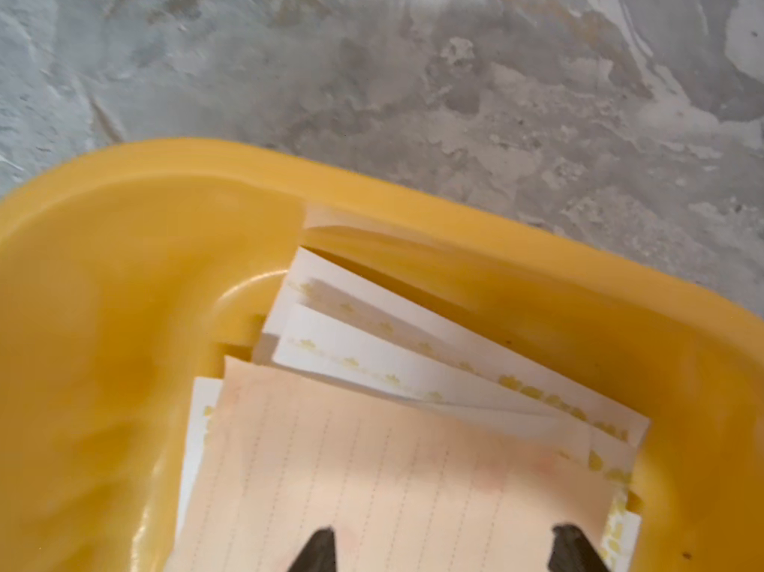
- Is the yellow tub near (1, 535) positioned to the left or right of the gripper in this frame?
- Left, judging by the image.
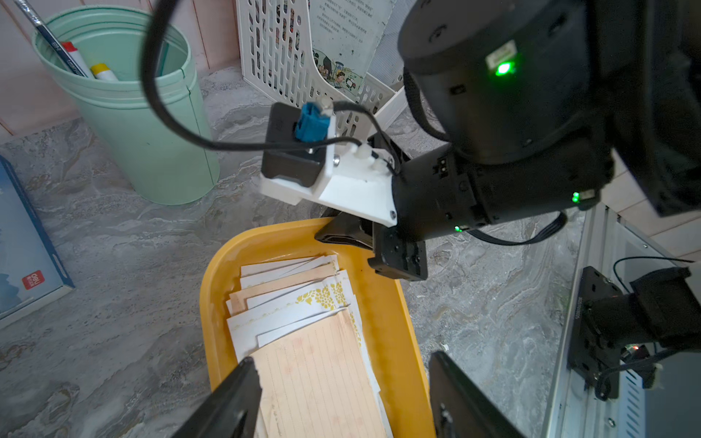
- Is the yellow tub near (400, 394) positioned to the left or right of the gripper in this frame?
- Right, judging by the image.
